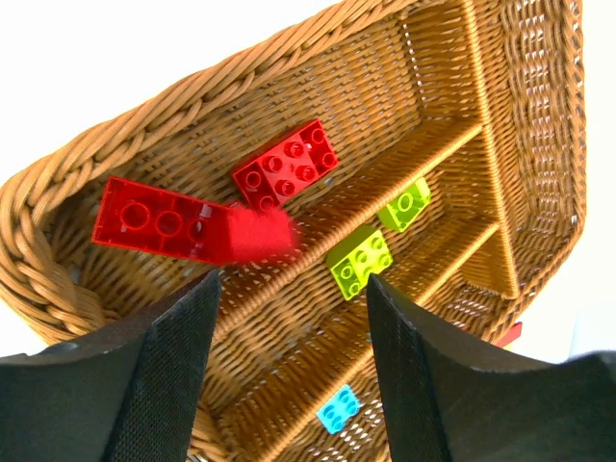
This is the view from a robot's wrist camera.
### Printed on a clear overhead transparency and flipped over, which side of the blurred red brick @ x=258, y=236 would the yellow-green bricks show up on, right or left?
[a] left
[b] right
[a]

### With image x growing to the right, if the target is the yellow-green bricks and the gripper is at the blurred red brick @ x=258, y=236, is the error (target x minus gripper x) positive or negative?
[a] negative
[b] positive
[b]

